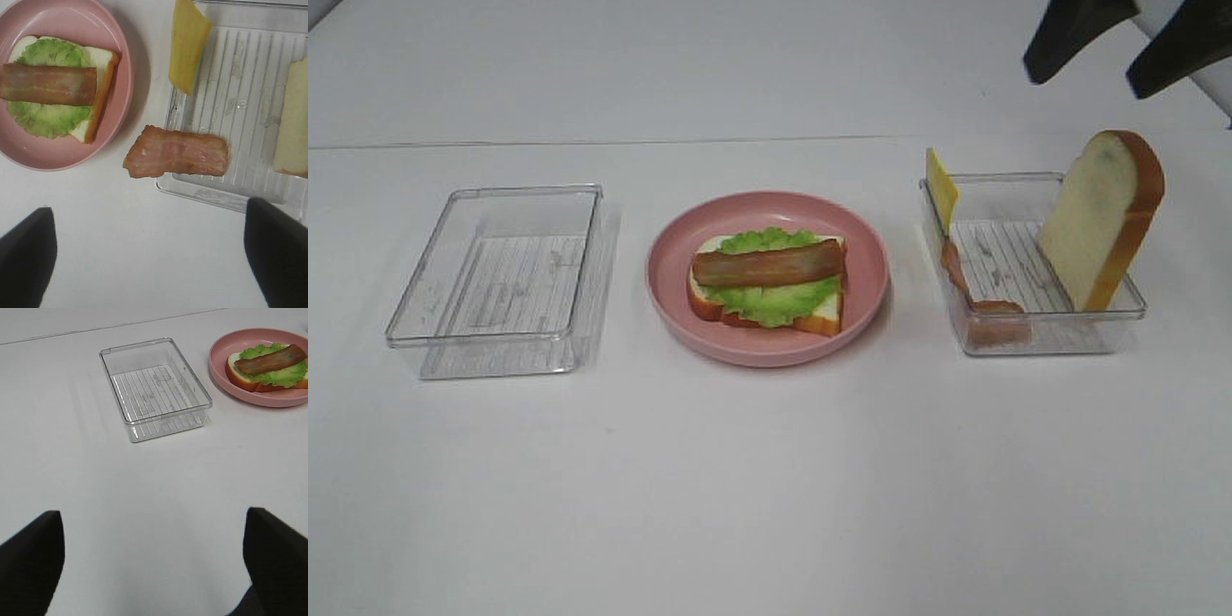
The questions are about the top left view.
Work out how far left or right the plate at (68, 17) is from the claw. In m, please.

Around 0.084 m left.

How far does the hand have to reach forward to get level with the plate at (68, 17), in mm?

The plate at (68, 17) is 312 mm ahead.

